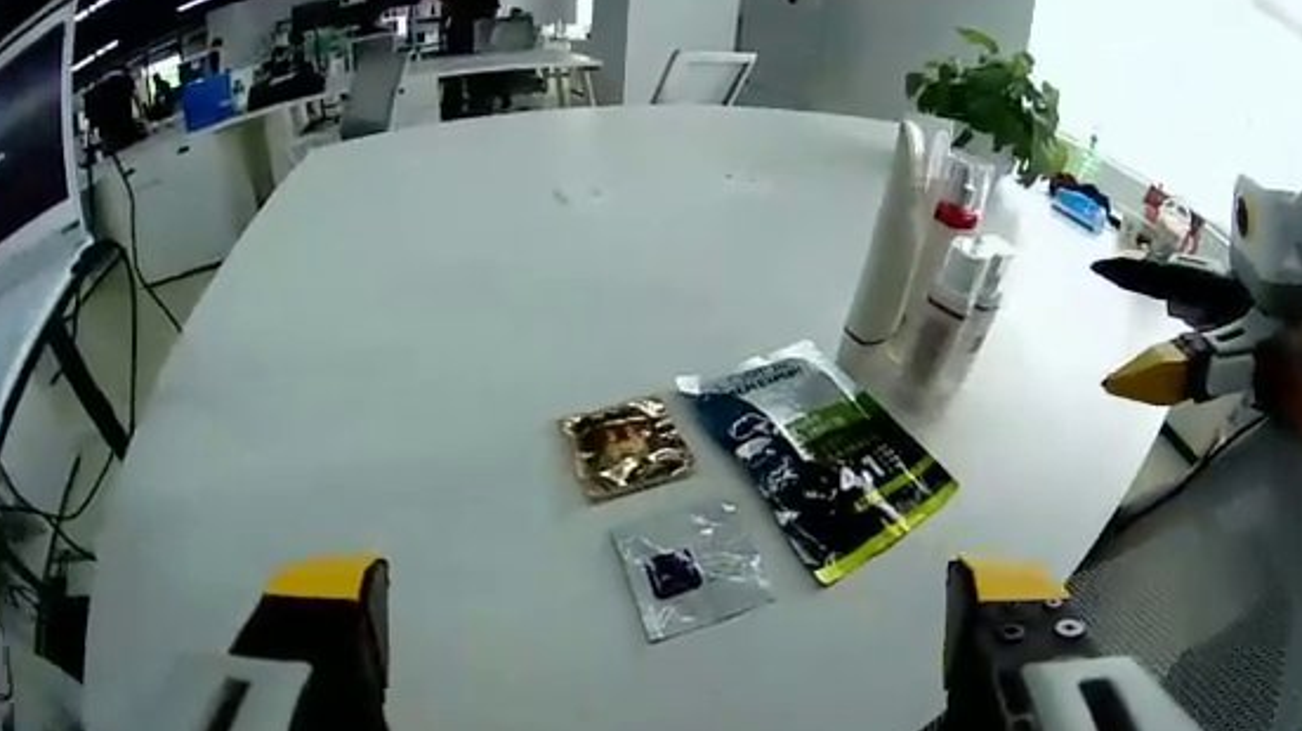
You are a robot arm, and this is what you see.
Query: Which do you think is wider in real life, the dark green-and-black packet or the gold foil sachet?
Result: dark green-and-black packet
Query: Toward the gold foil sachet: must the dark green-and-black packet shift left or right in the frame?
Result: left
